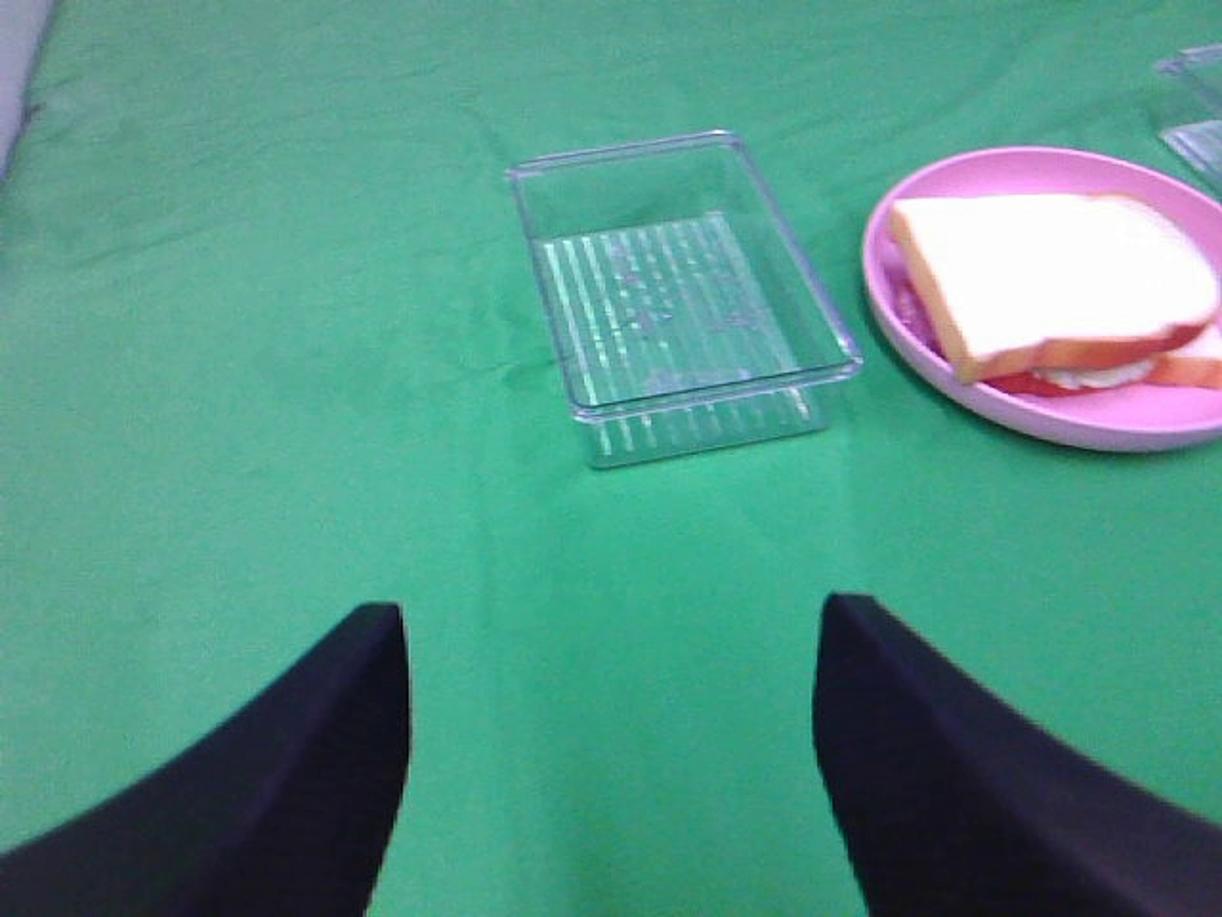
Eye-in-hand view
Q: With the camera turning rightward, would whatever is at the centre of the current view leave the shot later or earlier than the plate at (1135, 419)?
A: Earlier.
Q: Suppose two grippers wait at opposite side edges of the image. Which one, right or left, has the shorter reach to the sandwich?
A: Right.
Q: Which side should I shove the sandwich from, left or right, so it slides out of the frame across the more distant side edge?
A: Right.
